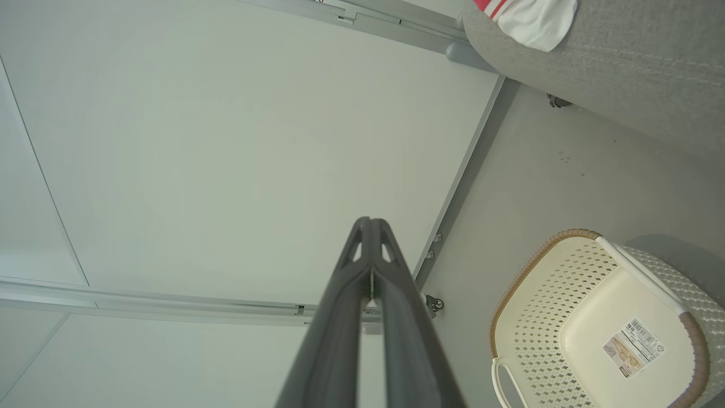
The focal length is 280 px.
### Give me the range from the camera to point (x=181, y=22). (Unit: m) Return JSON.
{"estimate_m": 0.592}

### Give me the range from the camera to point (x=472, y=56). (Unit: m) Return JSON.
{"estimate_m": 0.657}

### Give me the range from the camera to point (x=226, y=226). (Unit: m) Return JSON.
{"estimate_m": 0.869}

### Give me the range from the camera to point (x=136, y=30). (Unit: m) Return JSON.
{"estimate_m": 0.589}

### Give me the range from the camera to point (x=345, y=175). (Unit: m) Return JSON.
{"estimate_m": 0.814}

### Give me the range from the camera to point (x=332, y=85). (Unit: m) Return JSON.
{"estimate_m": 0.683}

